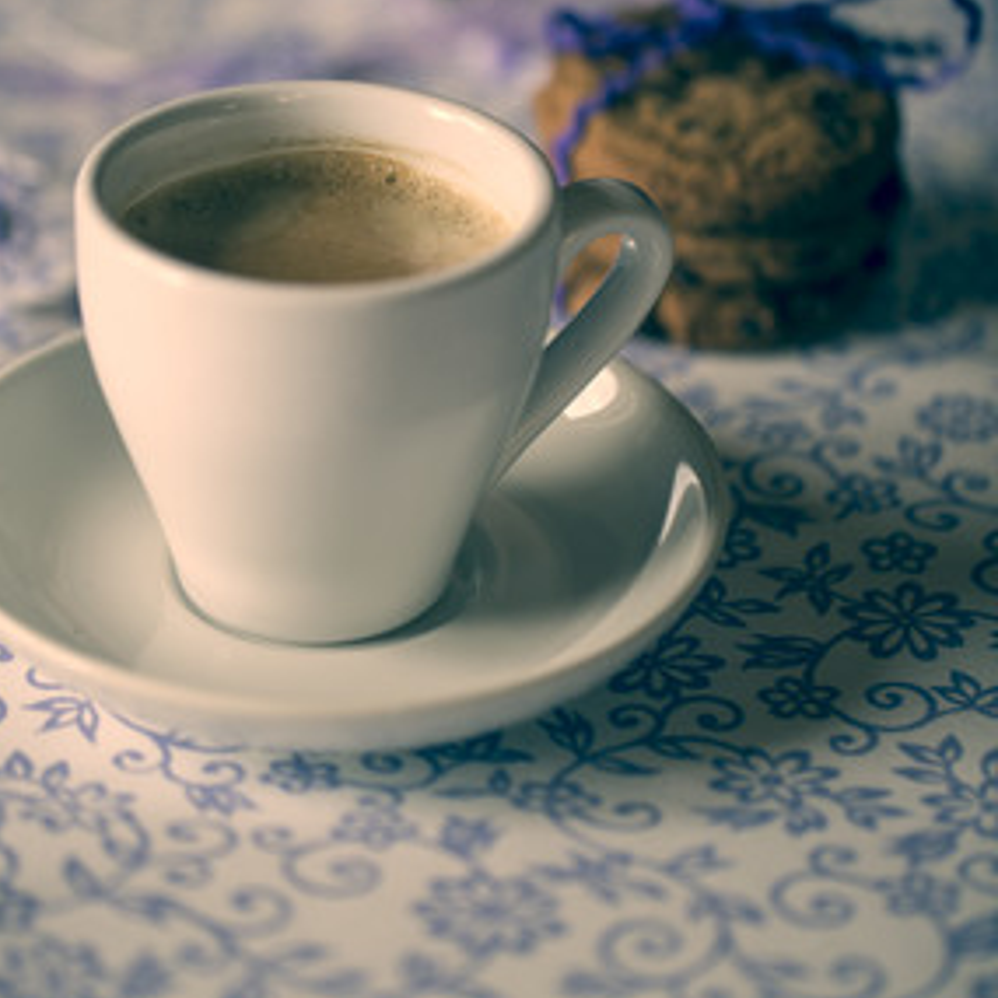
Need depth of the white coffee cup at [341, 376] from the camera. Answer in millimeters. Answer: Approximately 387 mm.
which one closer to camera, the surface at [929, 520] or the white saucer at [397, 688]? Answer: That would be the white saucer at [397, 688].
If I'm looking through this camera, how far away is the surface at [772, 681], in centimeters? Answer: 43.3 cm.
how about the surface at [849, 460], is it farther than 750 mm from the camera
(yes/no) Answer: no
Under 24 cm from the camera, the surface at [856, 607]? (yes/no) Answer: no
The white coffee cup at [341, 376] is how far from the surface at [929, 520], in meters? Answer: About 0.131 m.
